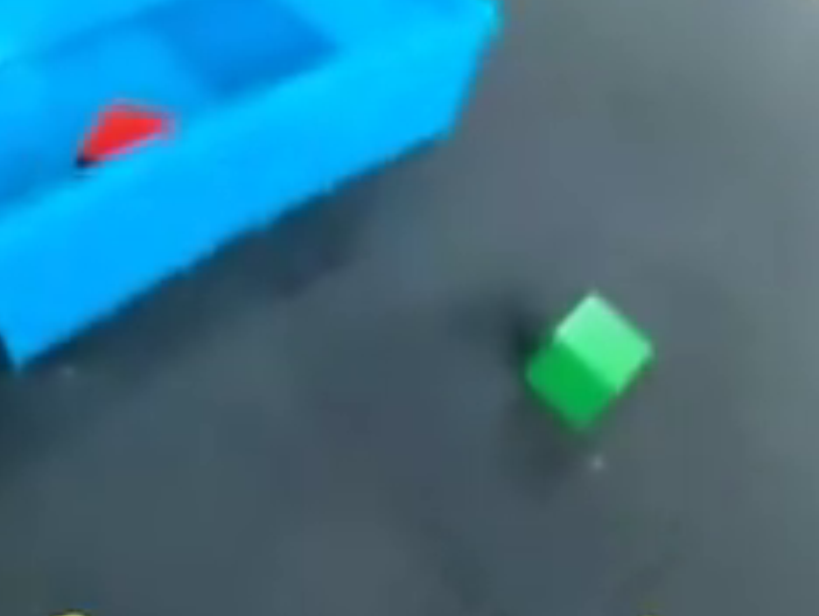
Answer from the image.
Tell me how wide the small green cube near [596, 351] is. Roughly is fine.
roughly 4 centimetres
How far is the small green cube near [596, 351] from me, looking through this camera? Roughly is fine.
roughly 25 centimetres
